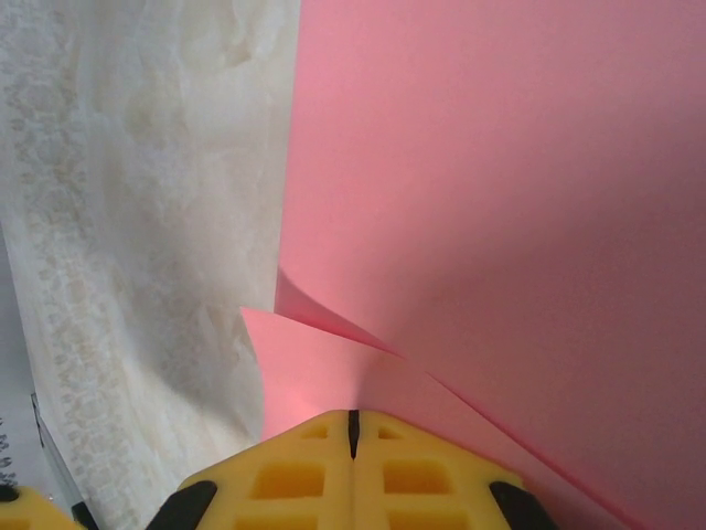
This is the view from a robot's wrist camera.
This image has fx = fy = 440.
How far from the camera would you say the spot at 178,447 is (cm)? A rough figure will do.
Approx. 19 centimeters.
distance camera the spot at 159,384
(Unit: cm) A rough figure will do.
Approx. 19 centimeters.
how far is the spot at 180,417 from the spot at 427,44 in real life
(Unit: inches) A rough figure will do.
Approx. 7 inches.
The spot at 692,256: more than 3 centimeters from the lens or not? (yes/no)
Yes.
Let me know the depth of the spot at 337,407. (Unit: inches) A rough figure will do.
Approx. 4 inches.
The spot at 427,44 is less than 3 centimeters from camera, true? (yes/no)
No.
